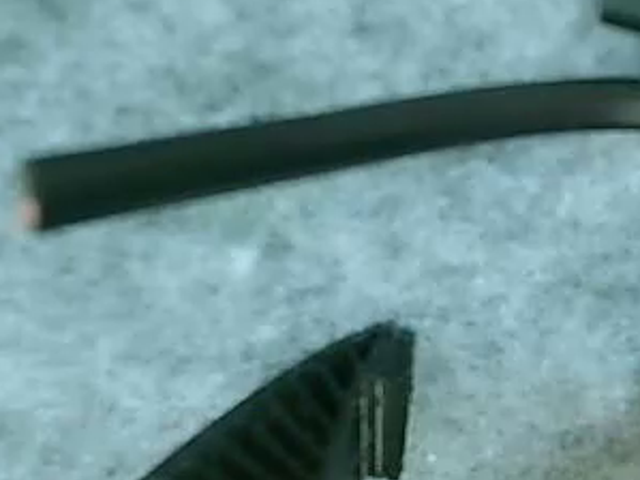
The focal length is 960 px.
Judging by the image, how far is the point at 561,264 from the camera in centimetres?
14.9

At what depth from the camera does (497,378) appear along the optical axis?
165 millimetres

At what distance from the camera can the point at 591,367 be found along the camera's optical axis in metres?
0.163

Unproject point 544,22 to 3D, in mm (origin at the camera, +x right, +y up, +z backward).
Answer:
(30, 29, -125)

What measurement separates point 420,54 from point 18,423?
0.313ft

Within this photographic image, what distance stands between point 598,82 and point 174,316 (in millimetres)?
76

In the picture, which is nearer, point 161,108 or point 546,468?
point 161,108

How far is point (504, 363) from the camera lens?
0.163 meters

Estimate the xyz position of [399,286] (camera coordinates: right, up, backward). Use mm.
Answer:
(12, -7, -153)

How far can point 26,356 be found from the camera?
165mm

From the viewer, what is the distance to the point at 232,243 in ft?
0.488

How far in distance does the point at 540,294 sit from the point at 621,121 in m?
0.039

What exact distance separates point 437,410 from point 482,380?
1.0 centimetres

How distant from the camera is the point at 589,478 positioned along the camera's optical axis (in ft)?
0.594

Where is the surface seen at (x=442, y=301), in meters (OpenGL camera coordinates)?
(0.019, -0.010, -0.155)

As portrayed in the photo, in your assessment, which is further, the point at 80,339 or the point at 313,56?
the point at 80,339

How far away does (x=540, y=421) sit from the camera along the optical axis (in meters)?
0.172

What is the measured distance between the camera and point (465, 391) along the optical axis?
0.549 ft

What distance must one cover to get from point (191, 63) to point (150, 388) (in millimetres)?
61

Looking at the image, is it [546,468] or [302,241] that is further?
[546,468]
